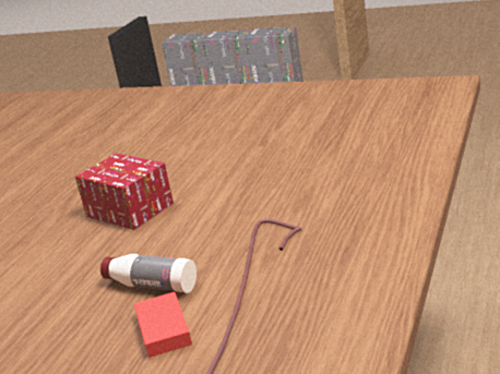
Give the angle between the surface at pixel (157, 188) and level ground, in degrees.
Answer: 90
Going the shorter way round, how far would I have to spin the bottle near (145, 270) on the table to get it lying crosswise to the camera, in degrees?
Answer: 22
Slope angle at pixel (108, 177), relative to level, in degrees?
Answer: 0
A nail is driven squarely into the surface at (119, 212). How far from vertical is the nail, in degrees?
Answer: 90
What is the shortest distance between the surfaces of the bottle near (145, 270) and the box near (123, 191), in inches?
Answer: 4.8
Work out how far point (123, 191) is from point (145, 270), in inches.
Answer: 7.4
